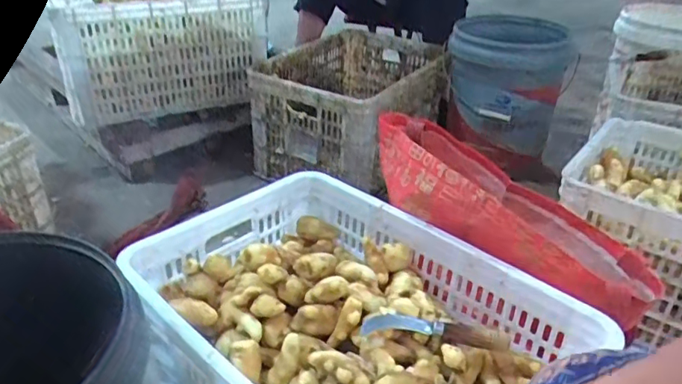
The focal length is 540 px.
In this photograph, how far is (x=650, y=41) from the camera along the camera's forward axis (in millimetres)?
1583

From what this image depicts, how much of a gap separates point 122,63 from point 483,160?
86.7cm

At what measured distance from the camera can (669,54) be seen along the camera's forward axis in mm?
1543

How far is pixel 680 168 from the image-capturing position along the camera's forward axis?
42.92 inches

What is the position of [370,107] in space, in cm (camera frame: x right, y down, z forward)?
(6.0, -17.3, 109.7)

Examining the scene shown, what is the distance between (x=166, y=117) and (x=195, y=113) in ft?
0.235

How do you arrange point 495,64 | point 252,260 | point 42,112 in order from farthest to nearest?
point 42,112 → point 495,64 → point 252,260

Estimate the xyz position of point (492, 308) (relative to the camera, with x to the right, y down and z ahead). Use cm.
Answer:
(20.1, 15.4, 71.1)

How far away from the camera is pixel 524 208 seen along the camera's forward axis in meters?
0.773

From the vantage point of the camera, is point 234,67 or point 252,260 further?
point 234,67

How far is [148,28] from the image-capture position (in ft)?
3.959

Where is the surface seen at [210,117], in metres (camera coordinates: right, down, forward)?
(-0.364, -0.206, 1.496)

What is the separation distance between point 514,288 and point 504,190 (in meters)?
0.165

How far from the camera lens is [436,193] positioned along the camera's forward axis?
0.751m

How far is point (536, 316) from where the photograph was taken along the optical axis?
66.7 centimetres

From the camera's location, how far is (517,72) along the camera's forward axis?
1240mm

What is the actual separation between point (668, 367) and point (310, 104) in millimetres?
976

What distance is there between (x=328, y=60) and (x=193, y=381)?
1.120 m

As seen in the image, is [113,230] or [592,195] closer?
[592,195]

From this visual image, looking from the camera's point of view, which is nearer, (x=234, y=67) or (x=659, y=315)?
(x=659, y=315)

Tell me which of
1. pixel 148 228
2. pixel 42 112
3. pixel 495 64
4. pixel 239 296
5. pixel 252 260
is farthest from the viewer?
pixel 42 112

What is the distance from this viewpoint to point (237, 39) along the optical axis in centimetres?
129.4

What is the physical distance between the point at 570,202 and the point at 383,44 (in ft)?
2.654
